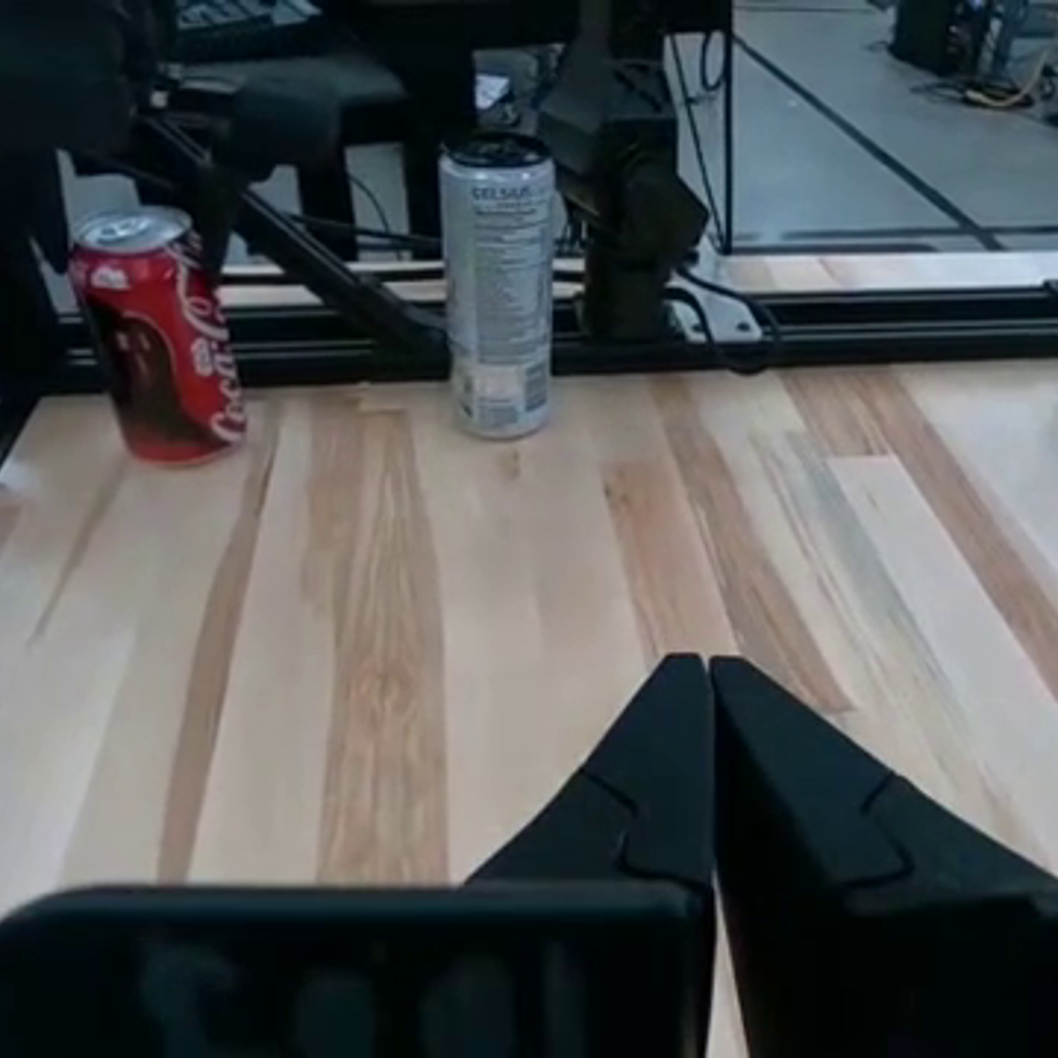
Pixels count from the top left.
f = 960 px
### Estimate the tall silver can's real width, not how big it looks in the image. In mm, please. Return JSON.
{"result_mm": 54}

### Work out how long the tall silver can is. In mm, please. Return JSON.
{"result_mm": 157}

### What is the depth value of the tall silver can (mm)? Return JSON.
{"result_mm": 492}

